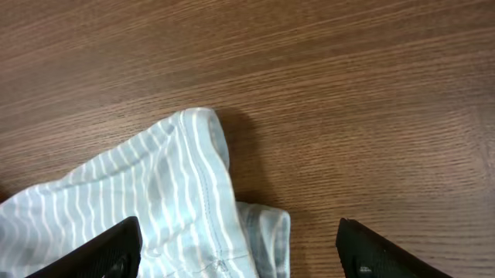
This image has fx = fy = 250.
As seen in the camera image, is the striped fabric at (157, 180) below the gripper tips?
No
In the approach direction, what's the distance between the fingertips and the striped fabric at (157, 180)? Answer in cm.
7.2 cm
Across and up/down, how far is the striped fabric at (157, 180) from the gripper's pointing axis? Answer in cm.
Left by 6.1 cm, then down by 2.7 cm
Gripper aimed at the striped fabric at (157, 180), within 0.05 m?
No
